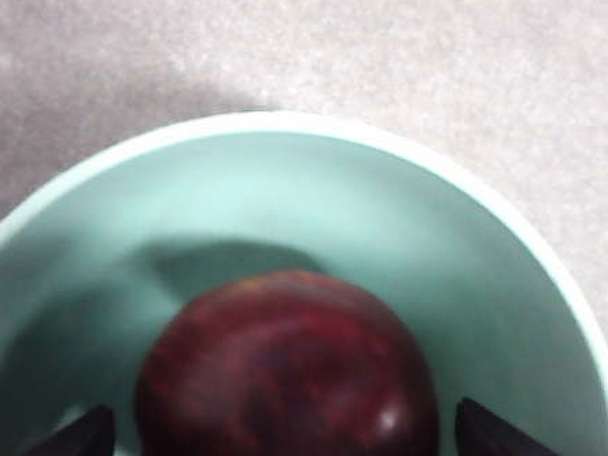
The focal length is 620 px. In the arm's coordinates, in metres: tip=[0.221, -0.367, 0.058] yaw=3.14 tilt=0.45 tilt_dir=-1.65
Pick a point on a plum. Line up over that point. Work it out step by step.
Plum: at (290, 431)
Spot straight below the gripper: (292, 419)
Error right in the picture ≈ -0.002 m
Error up in the picture ≈ 0.002 m
Picture right, in the arm's axes = (cos(yaw), sin(yaw)) = (cos(3.14), sin(3.14)) = (-1.000, 0.002)
Picture up, in the arm's axes = (-sin(yaw), cos(yaw)) = (-0.002, -1.000)
Move = error right × picture right + error up × picture up = -0.002 × (-1.000, 0.002) + 0.002 × (-0.002, -1.000) = (0.002, -0.002) m
Target = tip + move = (0.221, -0.367) + (0.002, -0.002) = (0.223, -0.369) m
Distance to move = √(0.002² + (-0.002)²) = 0.003 m
Lined up before the move (within 0.02 m)? 0.003 < 0.02, so yes
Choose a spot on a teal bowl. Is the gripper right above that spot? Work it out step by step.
Teal bowl: at (18, 256)
Spot straight below the gripper: (292, 419)
Error right in the picture ≈ -0.047 m
Error up in the picture ≈ 0.031 m
Picture right, in the arm's axes = (cos(yaw), sin(yaw)) = (cos(3.14), sin(3.14)) = (-1.000, 0.002)
Picture up, in the arm's axes = (-sin(yaw), cos(yaw)) = (-0.002, -1.000)
Move = error right × picture right + error up × picture up = -0.047 × (-1.000, 0.002) + 0.031 × (-0.002, -1.000) = (0.047, -0.031) m
Target = tip + move = (0.221, -0.367) + (0.047, -0.031) = (0.268, -0.398) m
Distance to move = √(0.047² + (-0.031)²) = 0.056 m
Lined up (within 0.02 m)? 0.056 ≥ 0.02, so no
